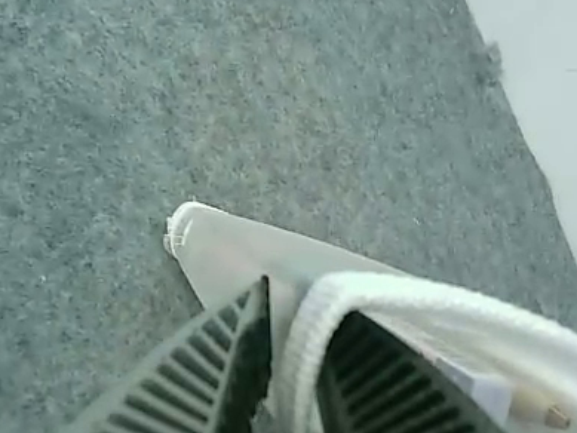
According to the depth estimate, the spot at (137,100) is 0.303 m from the camera.
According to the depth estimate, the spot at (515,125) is 0.477 m from the camera.
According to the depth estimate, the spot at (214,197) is 0.310 m from the camera.
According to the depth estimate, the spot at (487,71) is 0.483 m from the camera.
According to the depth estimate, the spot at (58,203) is 0.267 m from the camera.
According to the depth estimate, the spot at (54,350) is 0.247 m from the camera.
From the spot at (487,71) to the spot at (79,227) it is 0.331 m.
